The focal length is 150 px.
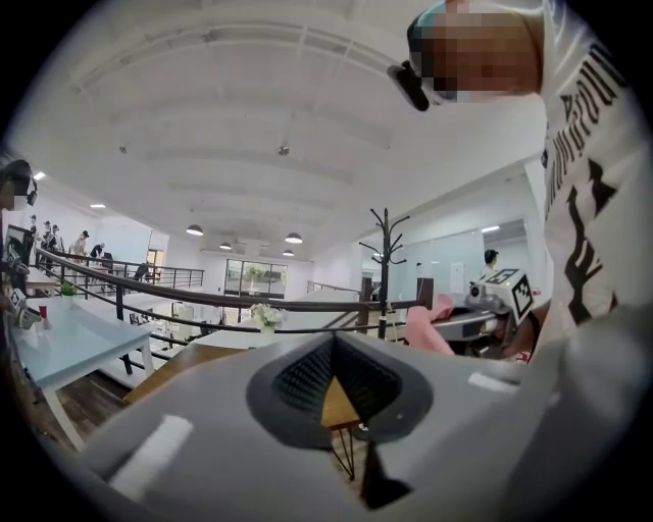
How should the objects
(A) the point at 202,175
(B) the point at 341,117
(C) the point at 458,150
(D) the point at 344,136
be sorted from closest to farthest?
(C) the point at 458,150 < (B) the point at 341,117 < (D) the point at 344,136 < (A) the point at 202,175

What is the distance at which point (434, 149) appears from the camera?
4.877ft

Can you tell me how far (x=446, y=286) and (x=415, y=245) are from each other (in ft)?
4.89

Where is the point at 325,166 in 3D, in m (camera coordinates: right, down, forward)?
(-0.098, -2.095, 3.216)

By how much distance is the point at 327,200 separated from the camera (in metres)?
4.67

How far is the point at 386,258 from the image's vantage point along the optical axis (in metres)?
1.03

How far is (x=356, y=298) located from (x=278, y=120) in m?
3.58

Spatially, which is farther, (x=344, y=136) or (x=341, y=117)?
(x=344, y=136)

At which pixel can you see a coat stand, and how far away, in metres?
[387,256], 1.035 metres

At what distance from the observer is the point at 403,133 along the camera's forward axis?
196.2 cm

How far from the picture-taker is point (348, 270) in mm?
4169

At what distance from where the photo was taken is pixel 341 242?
164.12 inches

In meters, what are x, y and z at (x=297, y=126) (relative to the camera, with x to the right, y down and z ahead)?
(-0.570, -2.285, 2.166)

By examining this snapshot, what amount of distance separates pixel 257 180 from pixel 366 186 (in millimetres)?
2879

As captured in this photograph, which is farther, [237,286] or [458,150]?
[237,286]

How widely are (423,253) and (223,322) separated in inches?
349.81

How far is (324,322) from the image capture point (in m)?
2.74

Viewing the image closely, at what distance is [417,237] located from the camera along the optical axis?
12.882ft
